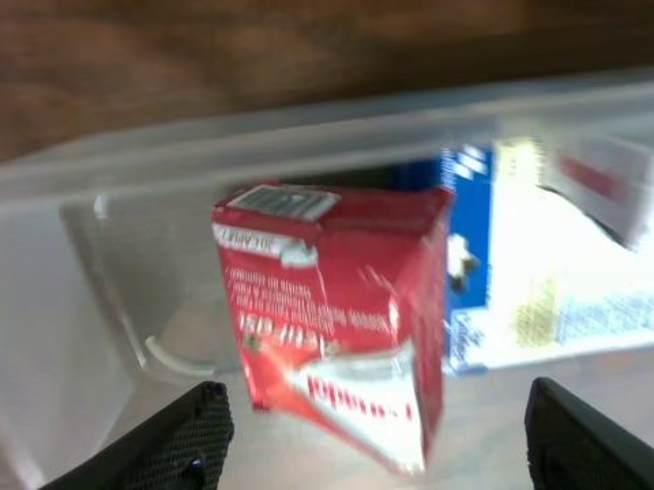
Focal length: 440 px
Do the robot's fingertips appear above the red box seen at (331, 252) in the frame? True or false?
False.

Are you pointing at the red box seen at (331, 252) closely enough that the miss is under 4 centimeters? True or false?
True.

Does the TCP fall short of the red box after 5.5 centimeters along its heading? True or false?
False.

